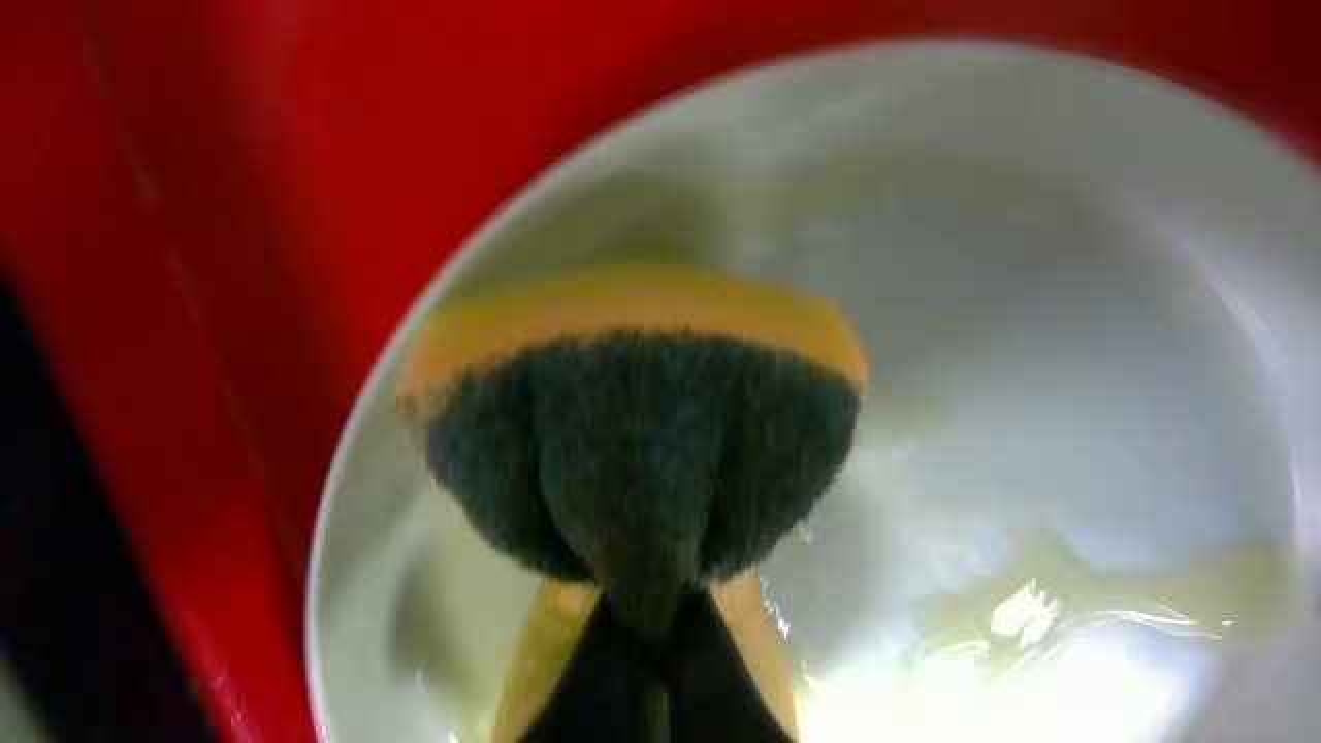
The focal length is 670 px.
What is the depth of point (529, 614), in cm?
12.1
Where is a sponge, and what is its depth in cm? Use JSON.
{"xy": [630, 395], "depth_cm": 8.0}
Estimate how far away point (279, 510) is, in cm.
12.0
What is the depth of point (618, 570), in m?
0.078
